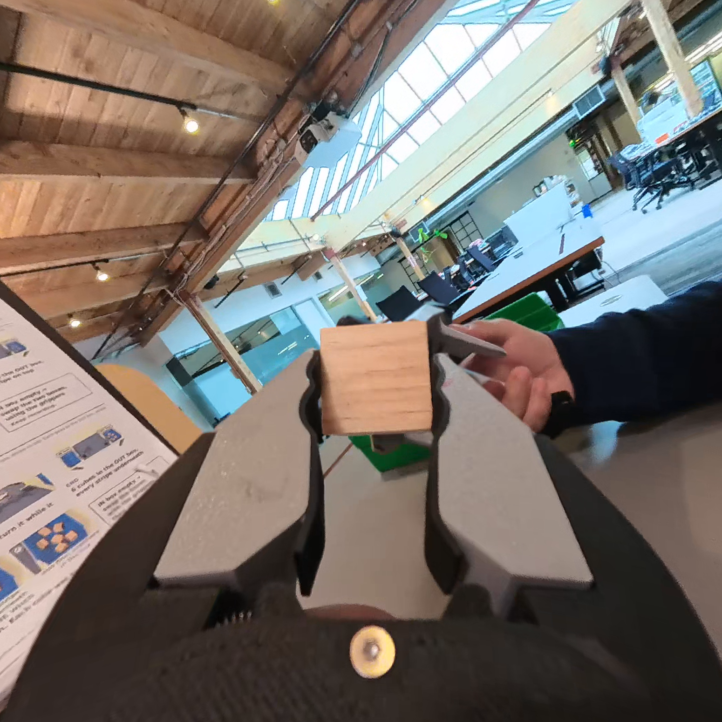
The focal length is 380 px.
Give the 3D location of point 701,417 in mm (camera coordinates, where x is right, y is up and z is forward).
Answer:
(261, -45, 272)

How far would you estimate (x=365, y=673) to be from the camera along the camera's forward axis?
1.79 inches

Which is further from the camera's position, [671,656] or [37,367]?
[37,367]

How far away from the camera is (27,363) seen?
43.7 centimetres

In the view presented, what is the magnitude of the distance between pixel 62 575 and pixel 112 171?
411.3 cm

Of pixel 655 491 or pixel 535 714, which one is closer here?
pixel 535 714

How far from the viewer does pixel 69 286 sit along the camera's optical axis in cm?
517.1

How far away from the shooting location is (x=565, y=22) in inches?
206.17

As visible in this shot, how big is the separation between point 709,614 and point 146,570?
235mm

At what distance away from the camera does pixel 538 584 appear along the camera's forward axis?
5.8cm

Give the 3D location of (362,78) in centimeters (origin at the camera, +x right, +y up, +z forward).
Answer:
(3.9, 282.6, 407.8)

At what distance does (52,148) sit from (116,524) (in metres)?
4.254

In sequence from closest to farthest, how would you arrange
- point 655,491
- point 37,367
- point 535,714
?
point 535,714 < point 655,491 < point 37,367

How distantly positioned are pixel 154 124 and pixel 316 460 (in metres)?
4.567

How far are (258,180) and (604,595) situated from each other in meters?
5.628

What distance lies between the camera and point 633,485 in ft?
0.824

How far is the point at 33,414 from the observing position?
0.406 metres

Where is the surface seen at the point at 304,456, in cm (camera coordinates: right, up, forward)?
(-1.3, -2.3, 8.5)

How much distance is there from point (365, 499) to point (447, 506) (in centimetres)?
45.4

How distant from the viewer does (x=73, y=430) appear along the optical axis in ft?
1.356

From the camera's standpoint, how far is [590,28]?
5193 mm

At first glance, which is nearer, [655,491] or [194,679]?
[194,679]

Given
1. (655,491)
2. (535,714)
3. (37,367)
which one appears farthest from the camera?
(37,367)
